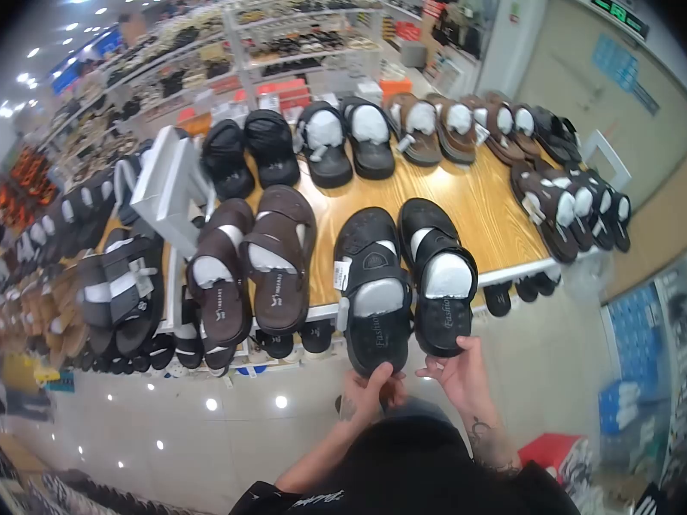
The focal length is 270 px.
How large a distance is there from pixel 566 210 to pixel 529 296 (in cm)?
46.3

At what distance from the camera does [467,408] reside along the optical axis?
1.039 feet

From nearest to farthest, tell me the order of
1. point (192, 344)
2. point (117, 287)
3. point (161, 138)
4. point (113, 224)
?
point (117, 287), point (161, 138), point (113, 224), point (192, 344)

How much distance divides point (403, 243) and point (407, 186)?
0.482ft

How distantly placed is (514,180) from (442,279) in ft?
1.183

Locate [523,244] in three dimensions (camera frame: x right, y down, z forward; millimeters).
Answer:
(370, -32, 454)

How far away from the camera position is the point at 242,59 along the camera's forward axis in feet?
4.767

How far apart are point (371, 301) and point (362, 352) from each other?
81mm

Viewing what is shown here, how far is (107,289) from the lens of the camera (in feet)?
1.069

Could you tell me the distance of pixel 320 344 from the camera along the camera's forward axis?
736 mm

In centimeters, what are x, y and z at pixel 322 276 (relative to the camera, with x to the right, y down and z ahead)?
(-3.5, 3.1, 43.9)

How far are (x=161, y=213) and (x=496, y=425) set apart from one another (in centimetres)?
61.4

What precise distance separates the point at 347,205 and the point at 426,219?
0.490 feet

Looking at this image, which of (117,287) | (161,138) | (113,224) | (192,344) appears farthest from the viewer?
(192,344)

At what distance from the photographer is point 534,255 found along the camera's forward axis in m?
0.447

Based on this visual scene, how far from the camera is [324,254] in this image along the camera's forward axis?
45.4 cm

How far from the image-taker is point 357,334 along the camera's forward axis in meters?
0.371

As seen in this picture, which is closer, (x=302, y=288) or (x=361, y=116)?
(x=302, y=288)

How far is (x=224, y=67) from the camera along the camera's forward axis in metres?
1.488

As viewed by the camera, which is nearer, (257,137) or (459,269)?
(459,269)

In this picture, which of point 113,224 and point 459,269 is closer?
point 459,269

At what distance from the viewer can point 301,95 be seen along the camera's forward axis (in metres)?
1.875

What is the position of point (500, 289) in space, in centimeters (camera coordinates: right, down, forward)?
(52.6, 10.0, 77.3)
